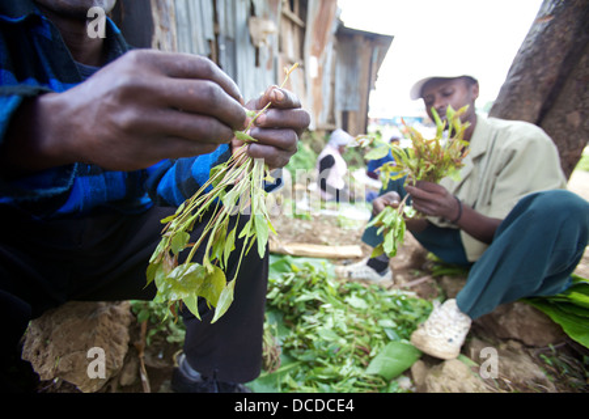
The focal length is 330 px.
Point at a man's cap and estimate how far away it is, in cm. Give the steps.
Position in the image: (426, 80)
Endpoints: (410, 92), (471, 76)
Span in the image = sqrt((471 - 410)**2 + (92 - 76)**2) = 63 px
Physical span ~ 21.5 cm
Distance = focal length * physical span / span in the image = 330 * 21.5 / 63 = 112.6 cm
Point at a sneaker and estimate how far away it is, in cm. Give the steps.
Position in the image: (199, 381)
Endpoints: (172, 373), (250, 392)
Span in the image = sqrt((250 - 172)**2 + (392 - 373)**2) = 80 px
Physical span ~ 17.2 cm
Distance = focal length * physical span / span in the image = 330 * 17.2 / 80 = 71.0 cm
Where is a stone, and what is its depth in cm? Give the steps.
Position in the image: (80, 343)
Endpoints: (22, 358), (127, 330)
Span in the image = sqrt((127 - 22)**2 + (358 - 330)**2) = 109 px
Physical span ~ 20.2 cm
Distance = focal length * physical span / span in the image = 330 * 20.2 / 109 = 61.2 cm
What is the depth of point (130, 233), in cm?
61.1
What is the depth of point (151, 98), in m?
0.324
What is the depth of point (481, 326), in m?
0.846
